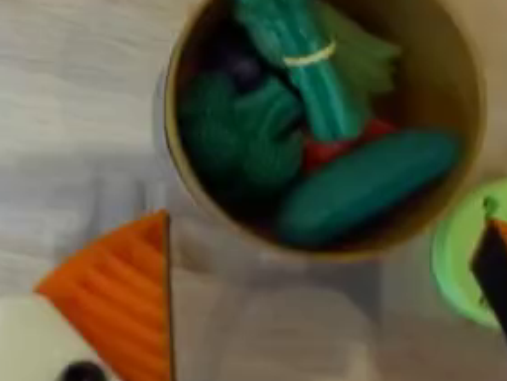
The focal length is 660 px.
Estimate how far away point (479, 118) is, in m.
0.301
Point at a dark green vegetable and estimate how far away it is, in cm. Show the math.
Location: (368, 179)
Opposite edges: (279, 236), (445, 131)
Apparent size = √((445 - 279)² + (236 - 131)²) = 196 px
True size ≈ 9.3 cm
Distance = focal length · true size / apparent size = 660 · 9.3 / 196 = 31.3 cm
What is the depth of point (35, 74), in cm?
37.2
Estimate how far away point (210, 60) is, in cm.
32.5
